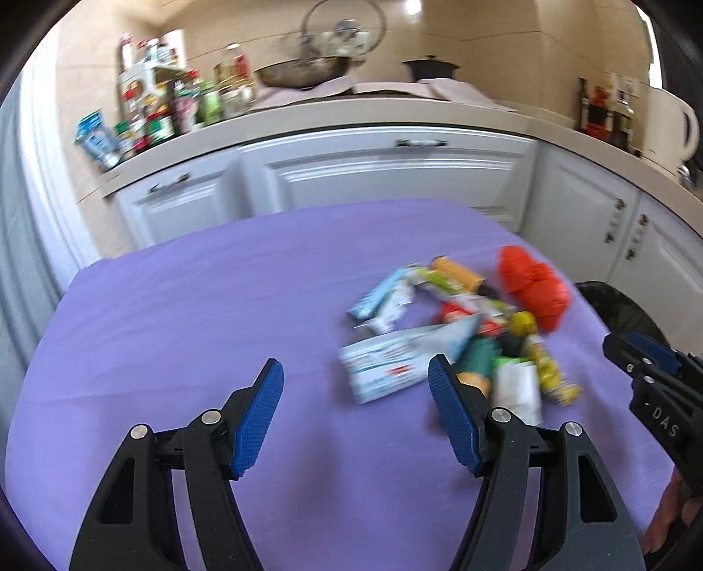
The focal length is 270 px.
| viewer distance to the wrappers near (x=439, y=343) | 6.7 in. |
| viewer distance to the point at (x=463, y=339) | 6.7 in. |
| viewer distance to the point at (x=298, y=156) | 19.7 in. |
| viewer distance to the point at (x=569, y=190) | 20.4 in. |
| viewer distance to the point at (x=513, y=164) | 23.1 in. |
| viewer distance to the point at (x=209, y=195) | 21.4 in. |
